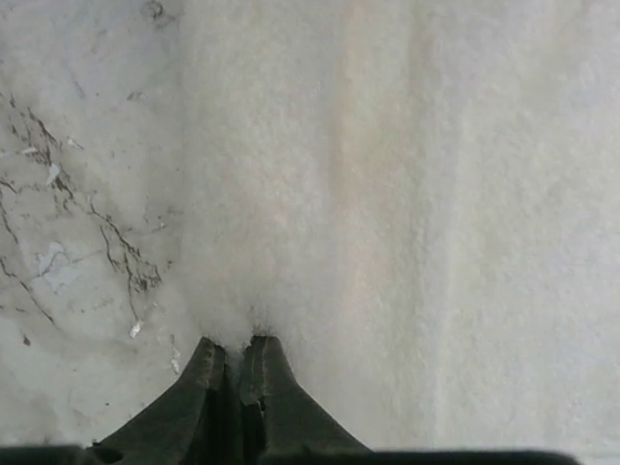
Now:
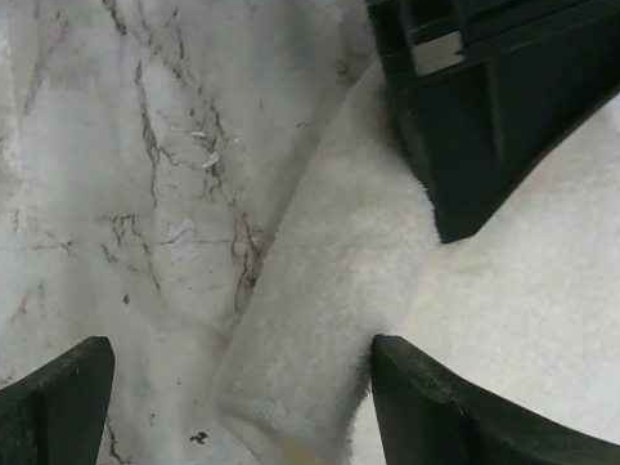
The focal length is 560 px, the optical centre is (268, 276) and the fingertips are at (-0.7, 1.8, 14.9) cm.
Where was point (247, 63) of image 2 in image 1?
[49, 50]
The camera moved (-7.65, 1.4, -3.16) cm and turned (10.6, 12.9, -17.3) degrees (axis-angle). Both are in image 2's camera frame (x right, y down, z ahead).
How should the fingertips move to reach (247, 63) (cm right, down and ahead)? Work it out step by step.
Match in image 1: (49, 50)
Lens distortion: small
With the camera's turn undone = (49, 50) rotated by (-10.6, -12.9, 17.3) degrees = (-21, 71)
Shift in x = -21 - 247 = -268 px
Pixels from centre = -21 - 268 = -289 px
Depth = (focal length * move right - pixels from centre * move ahead) / shift = (560 * (-7.65) - (-289) * (-3.16)) / (-268) = (-4284 - 913.24) / (-268) = -5197.24 / (-268) = 19.4 cm
Right of the camera = (x - centre x) * depth / focal length = (247 - 268) * 19.4 / 560 = -0.7 cm
Down from the camera = (y - centre y) * depth / focal length = (63 - 276) * 19.4 / 560 = -7.4 cm
Offset = (right, down, depth) - fingertips = (-0.7, -7.4, 19.4) - (-0.7, 1.8, 14.9) = (0.0, -9.2, 4.5) cm
If I closed now, would that point be between the fingertips? no
